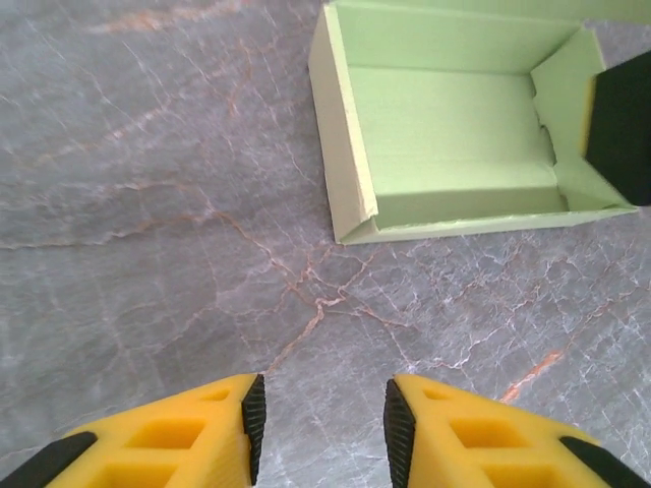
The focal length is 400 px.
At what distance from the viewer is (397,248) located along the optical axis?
0.664 feet

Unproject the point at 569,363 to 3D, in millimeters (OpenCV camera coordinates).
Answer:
(134, 64, 214)

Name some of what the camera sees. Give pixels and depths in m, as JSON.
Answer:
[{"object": "bare table", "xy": [153, 203], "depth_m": 0.176}]

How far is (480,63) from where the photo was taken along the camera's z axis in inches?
9.28

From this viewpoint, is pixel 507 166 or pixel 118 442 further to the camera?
pixel 507 166

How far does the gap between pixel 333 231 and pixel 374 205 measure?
4.3 cm

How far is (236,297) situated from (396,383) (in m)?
0.106

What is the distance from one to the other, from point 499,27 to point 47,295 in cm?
25.0

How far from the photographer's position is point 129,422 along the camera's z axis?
6.7 centimetres

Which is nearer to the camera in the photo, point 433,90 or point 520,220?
point 520,220

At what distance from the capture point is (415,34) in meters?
0.205

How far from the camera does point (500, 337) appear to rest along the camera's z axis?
0.207 metres

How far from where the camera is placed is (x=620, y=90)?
15.5 centimetres

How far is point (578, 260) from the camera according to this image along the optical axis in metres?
0.231

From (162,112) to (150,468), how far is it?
0.168 meters

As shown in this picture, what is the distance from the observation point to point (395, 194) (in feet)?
0.684

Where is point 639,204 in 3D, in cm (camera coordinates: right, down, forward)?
(12.6, -1.6, 15.7)

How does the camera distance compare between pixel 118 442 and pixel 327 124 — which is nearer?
pixel 118 442
